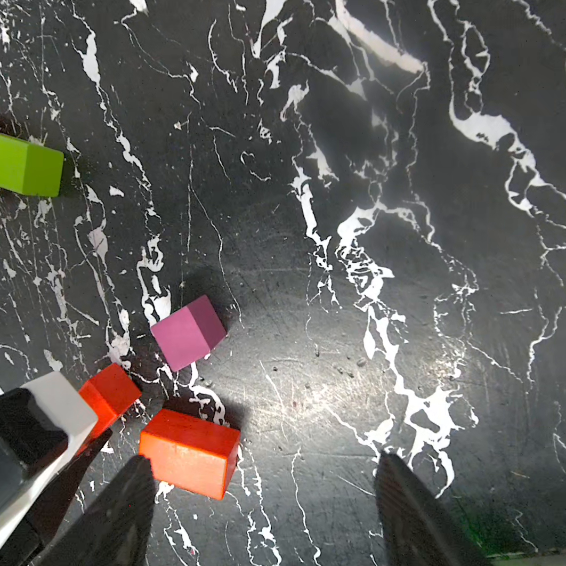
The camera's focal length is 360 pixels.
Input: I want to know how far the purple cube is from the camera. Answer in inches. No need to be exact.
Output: 8in.
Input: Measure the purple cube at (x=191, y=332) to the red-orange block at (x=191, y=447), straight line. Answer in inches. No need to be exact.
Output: 3in.
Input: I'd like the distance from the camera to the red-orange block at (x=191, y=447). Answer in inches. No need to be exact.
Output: 9in.
